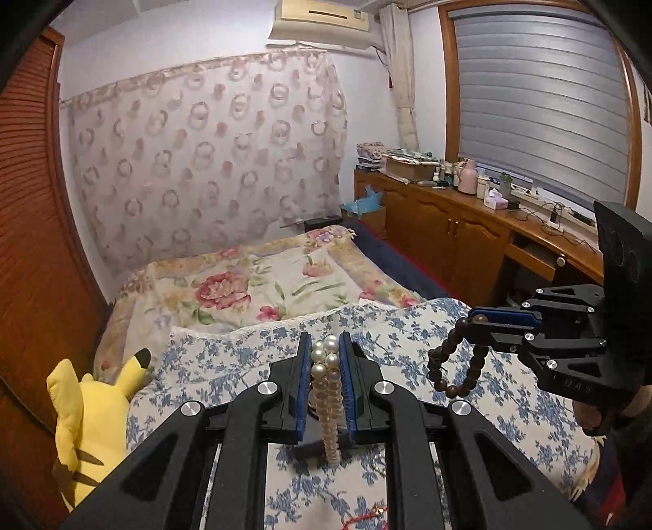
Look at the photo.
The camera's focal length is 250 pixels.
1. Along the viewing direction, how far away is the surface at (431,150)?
180 cm
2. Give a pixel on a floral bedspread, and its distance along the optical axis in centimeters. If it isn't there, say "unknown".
(408,326), 45 cm
